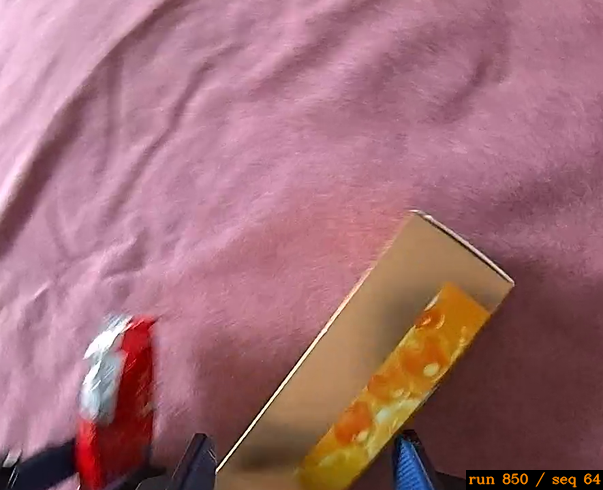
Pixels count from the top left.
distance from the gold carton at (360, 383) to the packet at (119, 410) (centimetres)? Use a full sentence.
The segment joining the gold carton at (360, 383) and the packet at (119, 410) has a length of 9.4 cm.
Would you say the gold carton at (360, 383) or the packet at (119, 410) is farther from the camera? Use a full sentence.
Seen from the camera, of the gold carton at (360, 383) and the packet at (119, 410) the further one is the packet.
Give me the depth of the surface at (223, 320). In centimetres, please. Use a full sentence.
Seen from the camera, the surface at (223, 320) lies at a depth of 16.8 cm.
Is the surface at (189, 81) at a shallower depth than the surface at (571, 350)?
no
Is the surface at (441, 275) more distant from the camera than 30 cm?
no
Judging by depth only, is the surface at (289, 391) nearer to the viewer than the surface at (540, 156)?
yes
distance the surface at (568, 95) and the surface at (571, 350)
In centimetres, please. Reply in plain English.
Straight-line distance, the surface at (568, 95) to the surface at (571, 350): 10.2 cm.
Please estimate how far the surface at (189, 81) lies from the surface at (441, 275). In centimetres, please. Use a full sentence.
The surface at (189, 81) and the surface at (441, 275) sit about 16.1 cm from each other.
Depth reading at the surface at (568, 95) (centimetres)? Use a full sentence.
The picture puts the surface at (568, 95) at a depth of 13.9 cm.
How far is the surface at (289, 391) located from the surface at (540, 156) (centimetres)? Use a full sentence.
As the crow flies, the surface at (289, 391) to the surface at (540, 156) is 12.6 cm.
